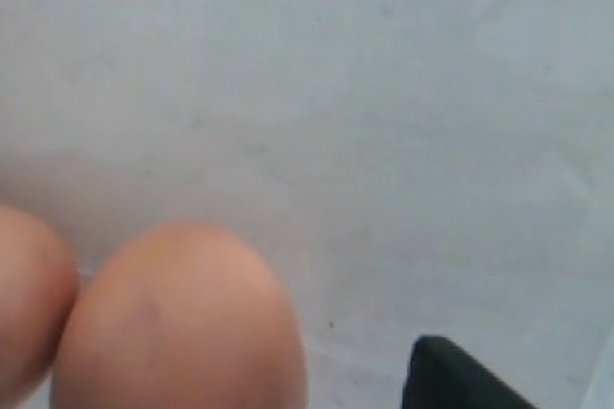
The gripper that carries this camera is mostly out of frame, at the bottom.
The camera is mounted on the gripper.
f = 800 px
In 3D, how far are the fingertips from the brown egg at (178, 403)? 0.5cm
